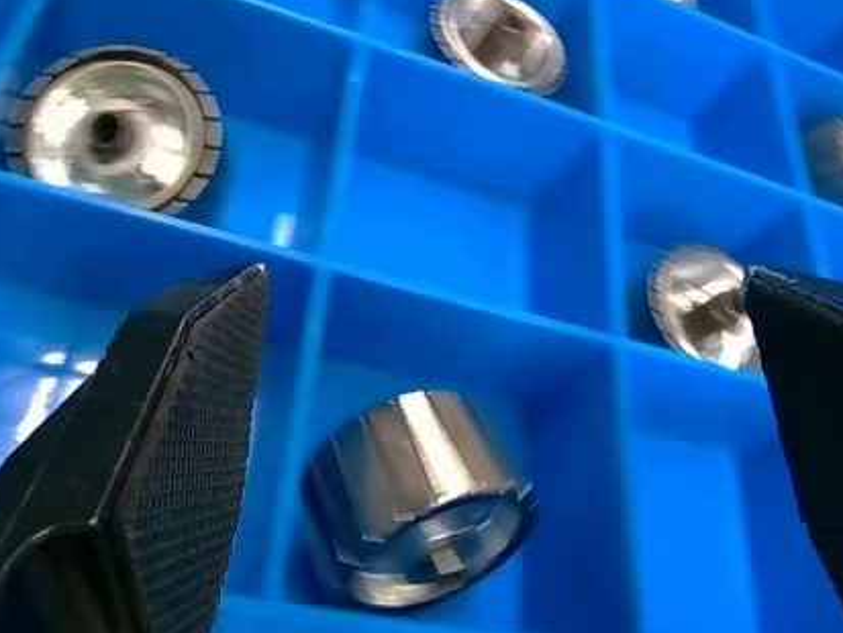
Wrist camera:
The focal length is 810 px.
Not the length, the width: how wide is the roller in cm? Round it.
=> Something like 3 centimeters.
